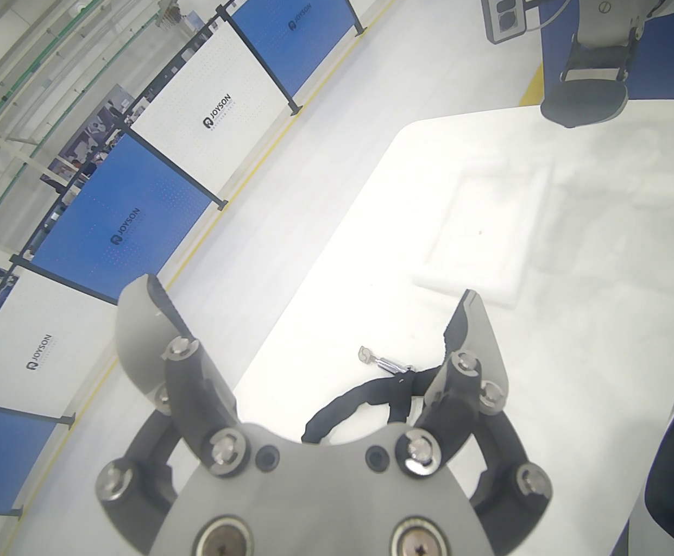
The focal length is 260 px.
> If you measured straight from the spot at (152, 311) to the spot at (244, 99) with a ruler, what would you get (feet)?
11.0 feet.
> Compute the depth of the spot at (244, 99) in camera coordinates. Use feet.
8.7 feet.
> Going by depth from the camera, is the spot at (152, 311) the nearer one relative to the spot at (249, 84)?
Yes.
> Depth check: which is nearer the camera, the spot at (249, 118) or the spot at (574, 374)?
The spot at (574, 374).
